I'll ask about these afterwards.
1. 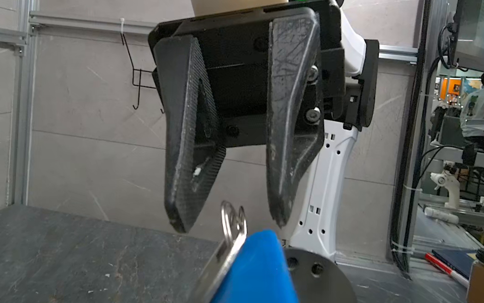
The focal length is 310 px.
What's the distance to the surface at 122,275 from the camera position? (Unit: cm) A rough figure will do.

~65 cm.

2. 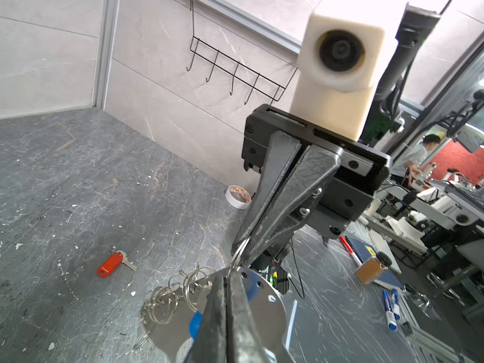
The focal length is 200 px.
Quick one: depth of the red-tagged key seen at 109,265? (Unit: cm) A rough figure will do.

~36 cm.

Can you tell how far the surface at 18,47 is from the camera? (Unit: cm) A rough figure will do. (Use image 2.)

~47 cm.

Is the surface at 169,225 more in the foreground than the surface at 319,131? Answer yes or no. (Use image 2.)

No.

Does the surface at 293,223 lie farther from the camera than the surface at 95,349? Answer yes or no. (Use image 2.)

No.

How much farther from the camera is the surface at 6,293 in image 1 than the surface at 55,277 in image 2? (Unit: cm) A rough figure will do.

27 cm.

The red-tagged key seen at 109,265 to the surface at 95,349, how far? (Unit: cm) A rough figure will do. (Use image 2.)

~12 cm.

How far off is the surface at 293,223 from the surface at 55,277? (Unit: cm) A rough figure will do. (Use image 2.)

~39 cm.

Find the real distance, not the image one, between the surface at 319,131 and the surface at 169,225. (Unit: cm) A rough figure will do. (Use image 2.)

~45 cm.

